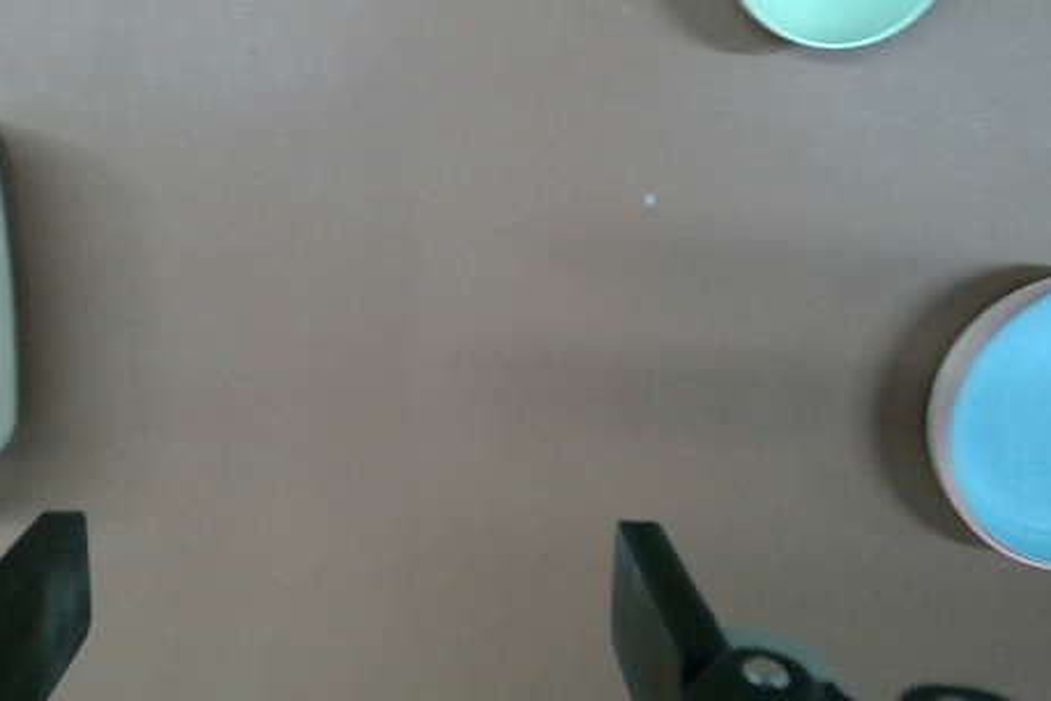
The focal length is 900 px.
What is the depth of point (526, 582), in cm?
62.6
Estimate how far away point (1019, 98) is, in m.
0.57
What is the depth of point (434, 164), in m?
0.59
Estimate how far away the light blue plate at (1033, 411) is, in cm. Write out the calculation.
True size ≈ 18.4 cm
Edges: (1033, 284), (1033, 563)
Size in pixels = 563 - 284 = 279 px
Depth = focal length × true size / size in pixels = 900 × 18.4 / 279 = 59.4 cm
